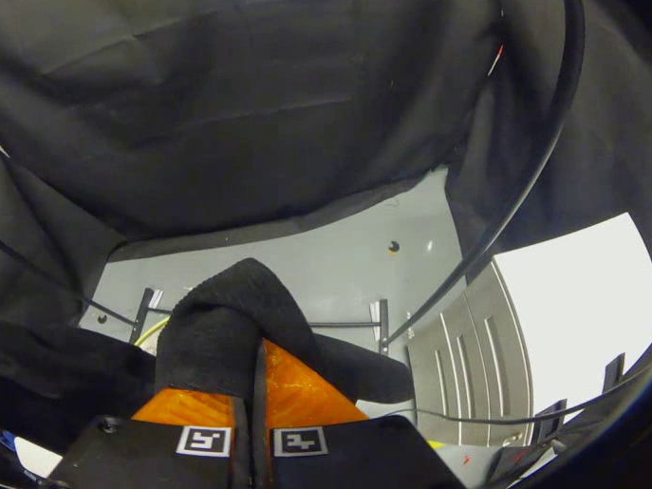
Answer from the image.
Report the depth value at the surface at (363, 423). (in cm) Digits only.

7.6

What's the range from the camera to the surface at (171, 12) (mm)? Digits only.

459

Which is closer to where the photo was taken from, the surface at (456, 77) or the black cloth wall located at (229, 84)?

black cloth wall located at (229, 84)

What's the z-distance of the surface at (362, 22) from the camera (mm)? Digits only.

612

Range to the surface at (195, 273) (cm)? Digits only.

114.8

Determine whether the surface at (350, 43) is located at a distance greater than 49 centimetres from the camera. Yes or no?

Yes.

